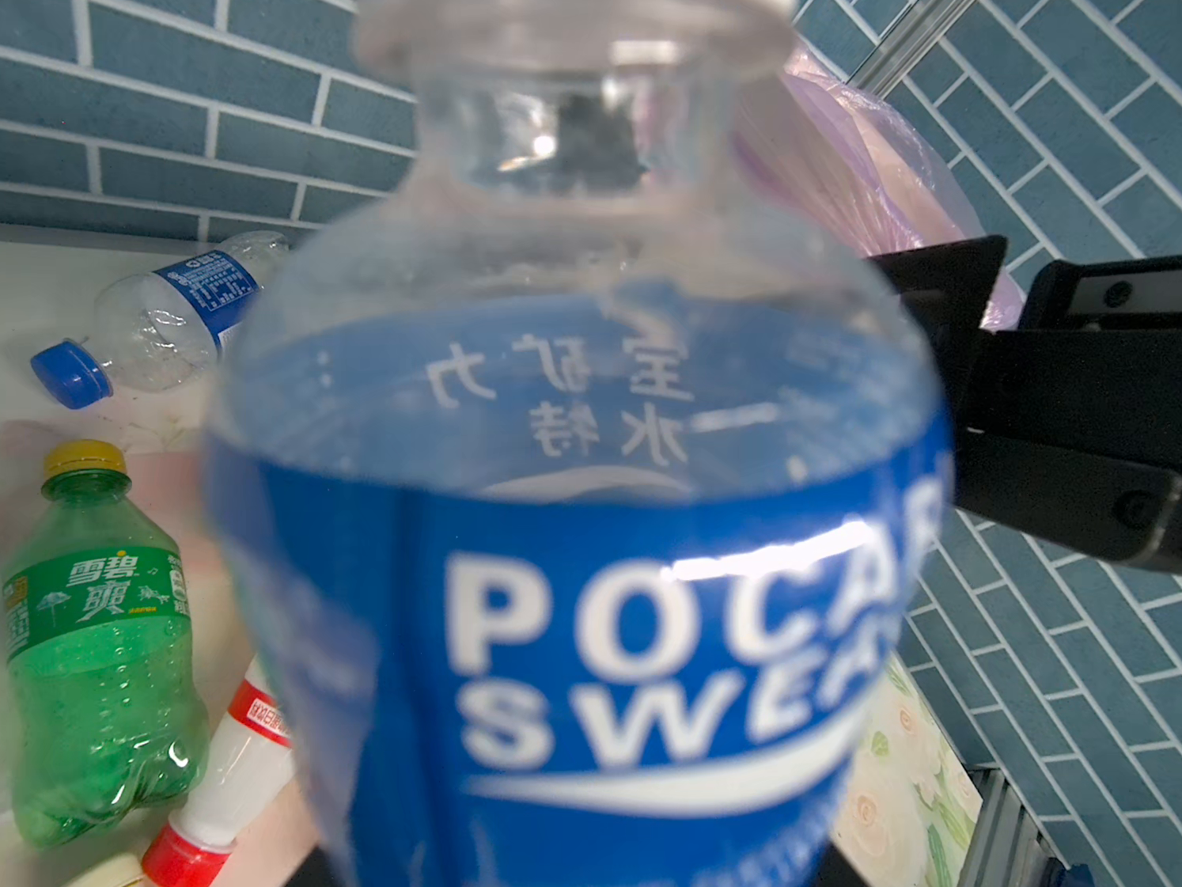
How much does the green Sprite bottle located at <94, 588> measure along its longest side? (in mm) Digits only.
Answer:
159
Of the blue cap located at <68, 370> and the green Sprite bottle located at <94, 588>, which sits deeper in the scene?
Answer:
blue cap
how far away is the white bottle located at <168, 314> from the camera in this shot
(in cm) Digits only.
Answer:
30.2
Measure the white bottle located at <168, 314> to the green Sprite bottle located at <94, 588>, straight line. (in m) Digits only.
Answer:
0.155
